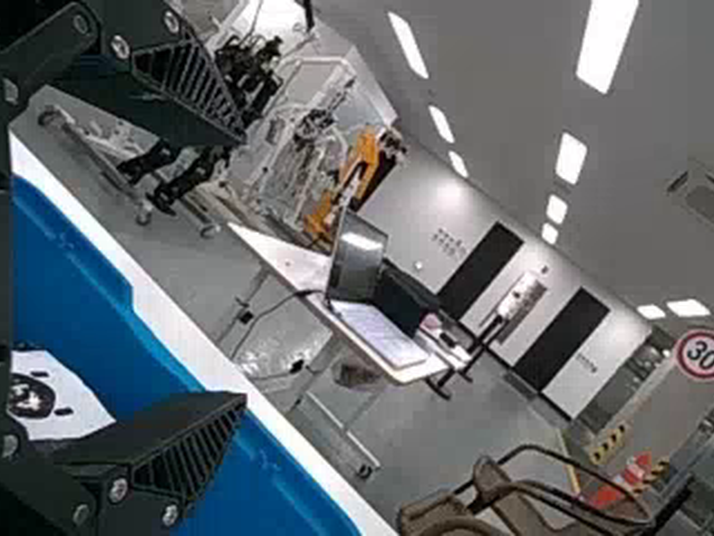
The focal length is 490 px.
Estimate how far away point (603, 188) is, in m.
5.26
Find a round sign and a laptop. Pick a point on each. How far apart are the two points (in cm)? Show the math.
Round sign: pixel (701, 351), depth ≈ 429.2 cm
Laptop: pixel (362, 240), depth ≈ 131.6 cm
Offset in the image plane ≈ 280.5 cm
Depth offset = 429.2 - 131.6 = 297.6 cm
Straight-line distance = √(offset in the image plane² + depth offset²) = √(280.5² + 297.6²) = 409.0 cm
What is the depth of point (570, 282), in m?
8.90
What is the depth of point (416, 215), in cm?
894.0
